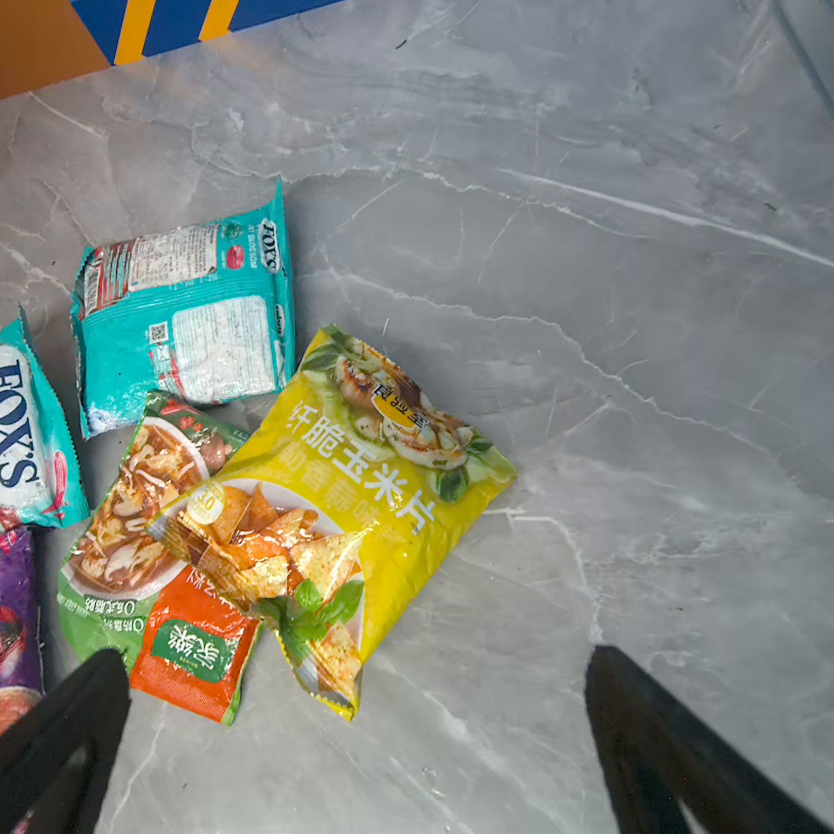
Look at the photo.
- The yellow chip bag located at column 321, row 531 closer than 12 in to the fingertips? Write 1 for yes and 0 for no.
- 1
- What's the distance to the orange snack packet located at column 196, row 635 from the camera position, in inches?
- It's roughly 9.6 in from the lens.
- how far sideways is the orange snack packet located at column 196, row 635 from the tool tip
[inches]
- Roughly 3.1 in to the left for the orange snack packet located at column 196, row 635.
